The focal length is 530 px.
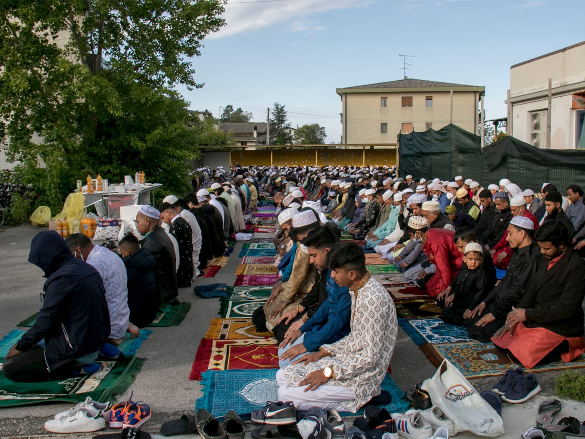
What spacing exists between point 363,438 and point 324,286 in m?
1.46

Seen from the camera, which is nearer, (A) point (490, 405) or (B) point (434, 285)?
(A) point (490, 405)

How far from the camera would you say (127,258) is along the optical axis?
5470 millimetres

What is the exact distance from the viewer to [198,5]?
1412 centimetres

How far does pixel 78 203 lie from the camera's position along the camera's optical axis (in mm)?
10180

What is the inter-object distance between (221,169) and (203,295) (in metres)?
24.0

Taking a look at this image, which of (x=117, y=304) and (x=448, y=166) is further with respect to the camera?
(x=448, y=166)

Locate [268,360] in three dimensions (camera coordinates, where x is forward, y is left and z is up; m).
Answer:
(4.45, 0.20, -1.17)

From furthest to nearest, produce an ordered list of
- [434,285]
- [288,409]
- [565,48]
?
[565,48], [434,285], [288,409]

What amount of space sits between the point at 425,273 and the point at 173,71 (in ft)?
32.5

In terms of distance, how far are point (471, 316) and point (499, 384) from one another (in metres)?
1.37

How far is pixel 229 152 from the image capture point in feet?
120

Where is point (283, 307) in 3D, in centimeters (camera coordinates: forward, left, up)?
(494, 9, -81)

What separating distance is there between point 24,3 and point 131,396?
1128cm

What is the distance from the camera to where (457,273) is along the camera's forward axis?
5908 millimetres

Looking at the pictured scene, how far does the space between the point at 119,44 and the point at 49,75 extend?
224 cm

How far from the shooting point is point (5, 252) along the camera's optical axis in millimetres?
9417

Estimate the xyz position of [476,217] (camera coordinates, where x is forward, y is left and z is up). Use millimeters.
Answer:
(9649, -3350, 41)

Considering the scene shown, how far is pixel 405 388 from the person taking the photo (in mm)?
3934

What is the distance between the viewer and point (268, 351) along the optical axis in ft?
15.3

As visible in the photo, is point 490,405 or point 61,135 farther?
point 61,135

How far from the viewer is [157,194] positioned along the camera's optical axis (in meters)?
14.1

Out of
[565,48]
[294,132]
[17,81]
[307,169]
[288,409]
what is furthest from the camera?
[294,132]
